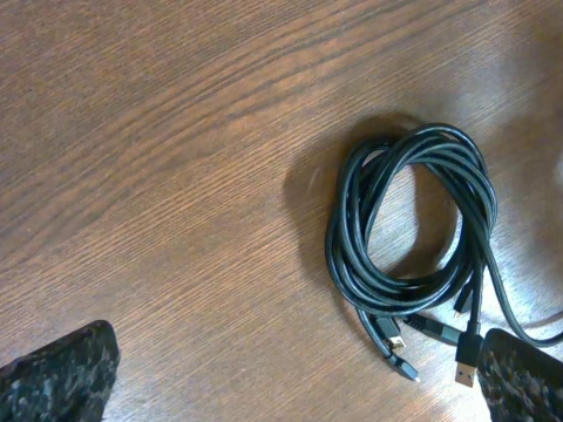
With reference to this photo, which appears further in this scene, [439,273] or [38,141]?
[439,273]

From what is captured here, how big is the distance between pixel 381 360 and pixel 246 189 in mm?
156

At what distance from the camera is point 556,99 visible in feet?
0.855

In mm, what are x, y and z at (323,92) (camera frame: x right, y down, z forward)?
(25, -72, 228)

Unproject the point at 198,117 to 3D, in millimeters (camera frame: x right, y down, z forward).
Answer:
(-46, -52, 217)

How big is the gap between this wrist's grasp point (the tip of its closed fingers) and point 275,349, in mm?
166

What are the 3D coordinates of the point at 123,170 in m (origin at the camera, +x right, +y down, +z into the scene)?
(-0.086, -0.022, 0.215)

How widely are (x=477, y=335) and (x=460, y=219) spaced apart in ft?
0.259

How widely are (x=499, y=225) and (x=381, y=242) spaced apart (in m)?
0.094

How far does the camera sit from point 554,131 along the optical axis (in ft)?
0.869

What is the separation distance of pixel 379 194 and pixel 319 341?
0.359 ft

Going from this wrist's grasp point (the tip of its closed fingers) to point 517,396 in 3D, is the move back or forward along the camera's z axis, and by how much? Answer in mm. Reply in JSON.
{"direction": "back", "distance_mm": 17}

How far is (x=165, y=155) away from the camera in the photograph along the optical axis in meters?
0.217

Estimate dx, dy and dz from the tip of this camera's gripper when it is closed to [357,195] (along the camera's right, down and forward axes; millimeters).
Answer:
(39, -43, 125)

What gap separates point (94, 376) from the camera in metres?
0.086

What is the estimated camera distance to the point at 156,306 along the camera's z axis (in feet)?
0.757

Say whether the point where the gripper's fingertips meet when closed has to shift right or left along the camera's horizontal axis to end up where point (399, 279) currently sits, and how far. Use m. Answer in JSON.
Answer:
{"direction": "right", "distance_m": 0.072}

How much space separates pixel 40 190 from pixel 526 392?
0.228 metres

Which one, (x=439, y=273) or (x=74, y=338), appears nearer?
(x=74, y=338)

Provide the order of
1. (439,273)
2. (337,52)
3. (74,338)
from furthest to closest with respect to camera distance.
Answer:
1. (439,273)
2. (337,52)
3. (74,338)

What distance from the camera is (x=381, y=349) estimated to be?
0.852 feet

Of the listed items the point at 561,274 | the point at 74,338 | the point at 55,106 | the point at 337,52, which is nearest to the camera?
the point at 74,338

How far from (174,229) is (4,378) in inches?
6.27

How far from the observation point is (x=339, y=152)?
236mm

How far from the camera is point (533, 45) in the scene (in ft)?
0.819

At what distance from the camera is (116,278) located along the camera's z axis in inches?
8.80

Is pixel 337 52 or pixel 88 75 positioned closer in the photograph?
pixel 88 75
